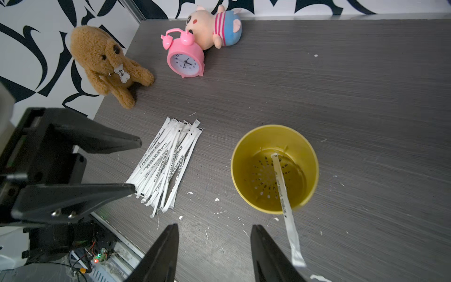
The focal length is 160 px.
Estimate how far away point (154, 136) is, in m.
0.504
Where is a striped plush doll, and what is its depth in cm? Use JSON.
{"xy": [216, 29], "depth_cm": 43.9}
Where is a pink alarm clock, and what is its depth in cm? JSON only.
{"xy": [185, 53], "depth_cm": 42.2}
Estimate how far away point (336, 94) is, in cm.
36.2
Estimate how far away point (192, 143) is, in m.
0.448
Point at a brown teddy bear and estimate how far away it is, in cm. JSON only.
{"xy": [113, 72], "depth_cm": 47.4}
